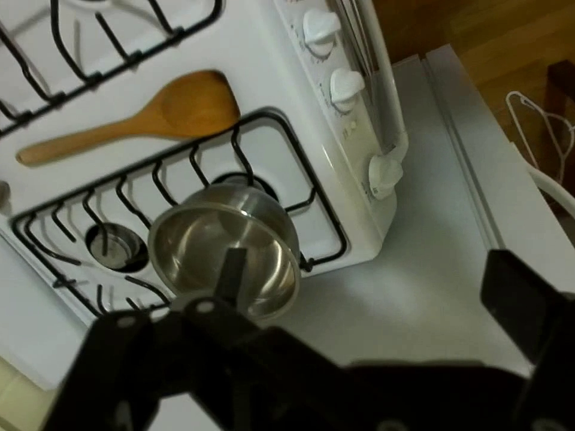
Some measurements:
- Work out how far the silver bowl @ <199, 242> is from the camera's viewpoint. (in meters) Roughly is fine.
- about 0.54m
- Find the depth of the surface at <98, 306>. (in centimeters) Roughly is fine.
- about 73cm
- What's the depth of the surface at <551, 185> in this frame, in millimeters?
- about 617mm
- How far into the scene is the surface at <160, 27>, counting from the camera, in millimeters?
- about 458mm
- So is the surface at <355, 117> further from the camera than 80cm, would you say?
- no
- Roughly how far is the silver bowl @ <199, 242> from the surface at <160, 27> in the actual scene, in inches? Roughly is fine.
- about 10in
